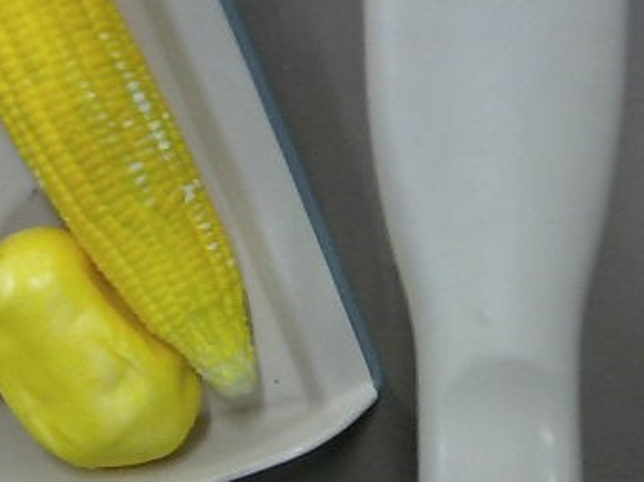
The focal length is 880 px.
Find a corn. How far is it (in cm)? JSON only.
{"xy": [31, 14], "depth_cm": 28.5}
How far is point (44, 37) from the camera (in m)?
0.286
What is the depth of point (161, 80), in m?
0.316
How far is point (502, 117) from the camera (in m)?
0.127
